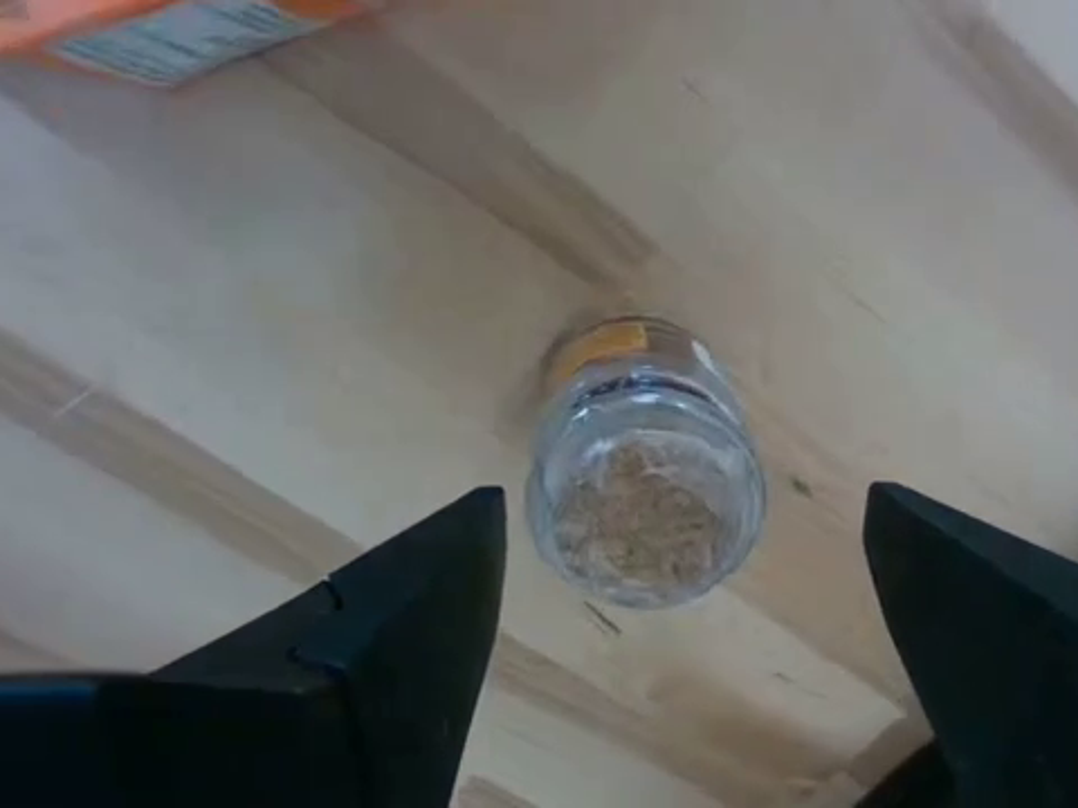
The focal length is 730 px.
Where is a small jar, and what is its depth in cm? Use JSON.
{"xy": [643, 474], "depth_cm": 10.9}
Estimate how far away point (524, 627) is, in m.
0.183
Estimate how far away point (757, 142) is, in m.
0.148
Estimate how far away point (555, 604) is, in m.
0.182
